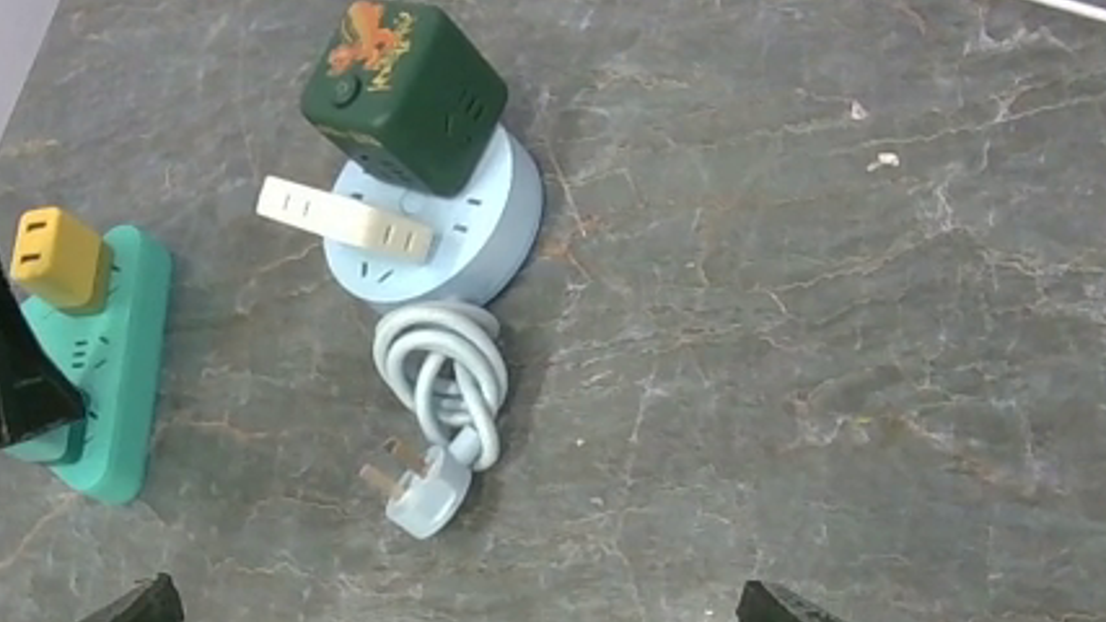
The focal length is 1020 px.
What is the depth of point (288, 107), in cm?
55.5
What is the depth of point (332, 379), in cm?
48.4
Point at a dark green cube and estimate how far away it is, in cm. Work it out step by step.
Pixel: (405, 94)
Edges: (325, 52), (490, 134)
Span in pixels = sqrt((490 - 325)^2 + (134 - 52)^2) = 184 px
Actual span: about 7.5 cm
Depth = focal length * actual span / span in pixels = 1020 * 7.5 / 184 = 41.6 cm
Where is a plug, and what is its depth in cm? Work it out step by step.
Pixel: (428, 491)
Edges: (387, 513), (450, 451)
Span in pixels = sqrt((450 - 387)^2 + (513 - 451)^2) = 88 px
Actual span: about 3.7 cm
Depth = focal length * actual span / span in pixels = 1020 * 3.7 / 88 = 42.9 cm
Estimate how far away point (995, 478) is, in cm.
32.6
